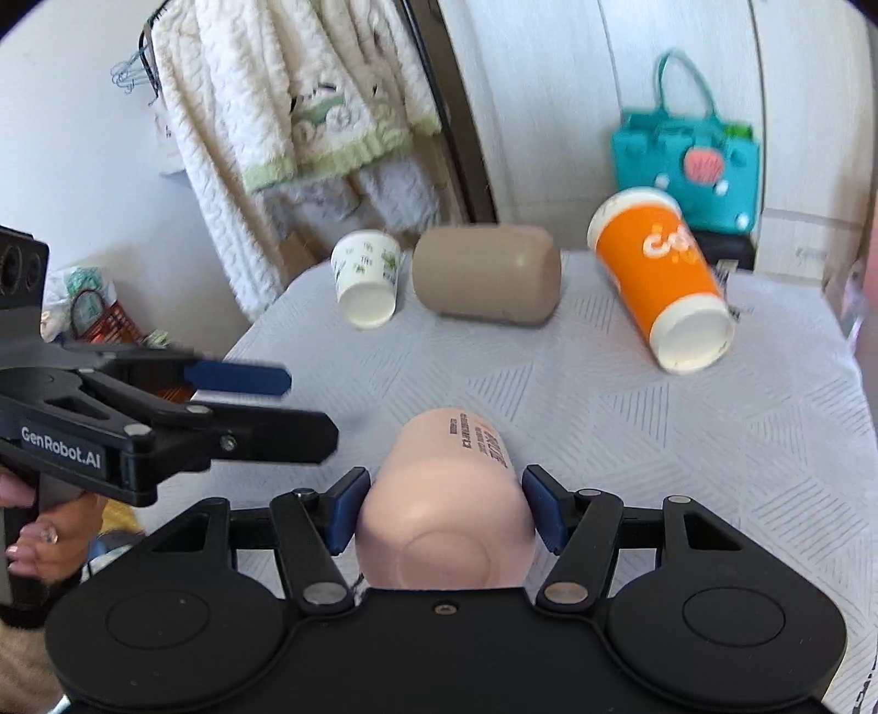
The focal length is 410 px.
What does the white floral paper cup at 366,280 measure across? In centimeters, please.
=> ~6.0 cm
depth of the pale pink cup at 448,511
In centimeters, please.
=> ~10.5 cm
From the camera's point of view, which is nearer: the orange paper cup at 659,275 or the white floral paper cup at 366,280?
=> The orange paper cup
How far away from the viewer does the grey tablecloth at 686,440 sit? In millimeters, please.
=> ~214 mm
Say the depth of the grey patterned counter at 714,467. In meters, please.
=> ~0.196 m
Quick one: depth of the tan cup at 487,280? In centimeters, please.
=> ~29.7 cm
